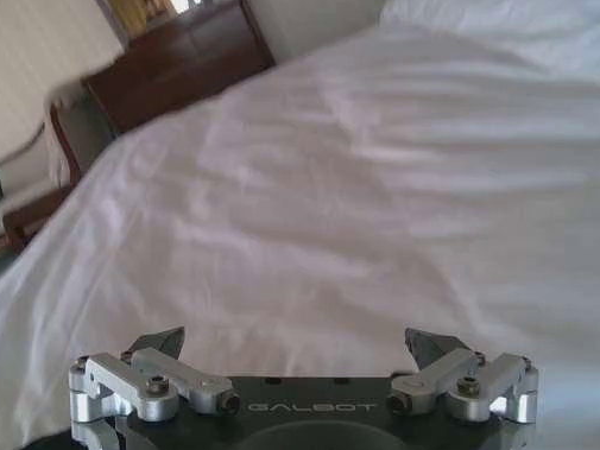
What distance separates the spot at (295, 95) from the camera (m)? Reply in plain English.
1.024 m.
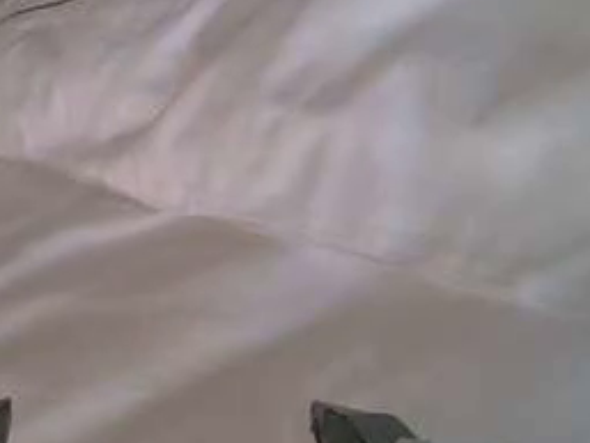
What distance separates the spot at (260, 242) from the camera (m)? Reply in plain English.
0.477 m.
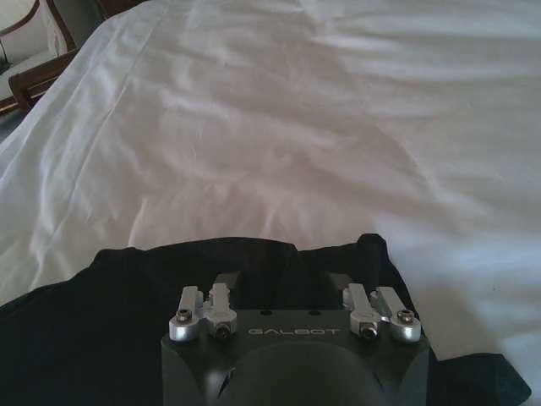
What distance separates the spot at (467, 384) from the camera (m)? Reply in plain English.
0.169 m.
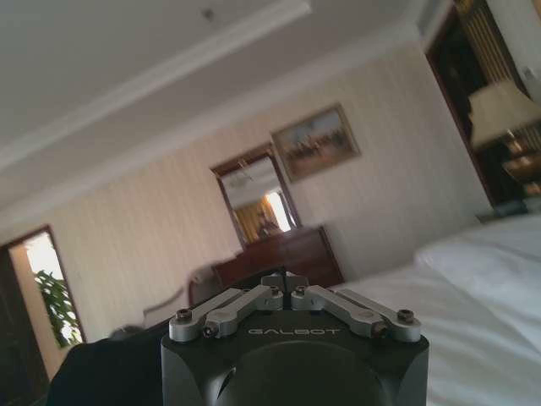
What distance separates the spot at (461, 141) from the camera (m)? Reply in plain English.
3.176 m.
